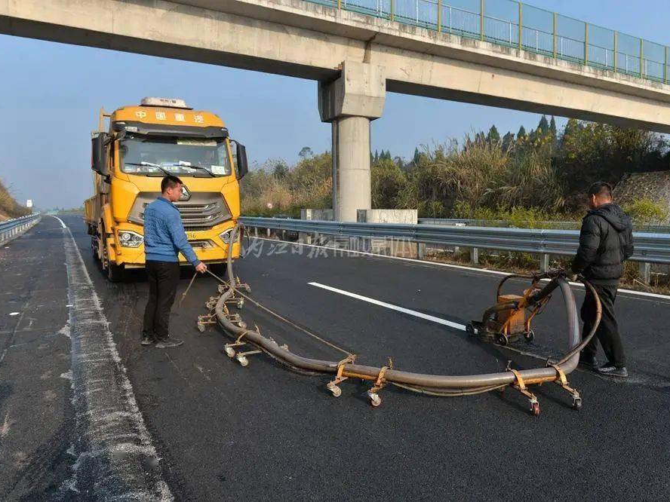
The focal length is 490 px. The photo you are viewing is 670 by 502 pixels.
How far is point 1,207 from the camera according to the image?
53.2 m

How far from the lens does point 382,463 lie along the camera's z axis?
2.84 metres

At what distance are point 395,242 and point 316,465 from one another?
1181 centimetres

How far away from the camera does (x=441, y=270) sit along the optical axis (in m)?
10.8

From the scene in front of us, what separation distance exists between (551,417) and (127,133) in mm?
8176

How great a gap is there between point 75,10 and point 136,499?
43.5 ft

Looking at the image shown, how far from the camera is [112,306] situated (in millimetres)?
7287

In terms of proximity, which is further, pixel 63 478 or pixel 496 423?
pixel 496 423

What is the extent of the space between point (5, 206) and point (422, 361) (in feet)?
207

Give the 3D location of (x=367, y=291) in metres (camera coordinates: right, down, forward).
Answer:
(0.56, 0.68, 8.30)

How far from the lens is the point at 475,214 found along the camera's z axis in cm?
2200

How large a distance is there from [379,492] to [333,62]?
15382 millimetres

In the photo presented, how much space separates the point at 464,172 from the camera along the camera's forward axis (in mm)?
25333

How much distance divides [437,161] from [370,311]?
21.1m

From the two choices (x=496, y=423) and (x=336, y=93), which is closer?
(x=496, y=423)

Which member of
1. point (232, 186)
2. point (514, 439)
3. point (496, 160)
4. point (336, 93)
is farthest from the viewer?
point (496, 160)

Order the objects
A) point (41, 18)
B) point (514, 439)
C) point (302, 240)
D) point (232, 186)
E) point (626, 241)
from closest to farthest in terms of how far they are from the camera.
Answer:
point (514, 439)
point (626, 241)
point (232, 186)
point (41, 18)
point (302, 240)

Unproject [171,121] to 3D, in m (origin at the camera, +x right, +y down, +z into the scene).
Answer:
(-3.08, -2.44, 9.21)

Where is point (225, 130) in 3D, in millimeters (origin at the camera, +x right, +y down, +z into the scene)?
(-2167, -2390, 9642)

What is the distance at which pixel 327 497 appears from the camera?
8.23 ft

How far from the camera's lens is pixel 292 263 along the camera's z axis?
12309mm

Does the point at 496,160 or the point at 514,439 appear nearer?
the point at 514,439

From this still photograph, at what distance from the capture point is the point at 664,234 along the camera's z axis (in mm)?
7946
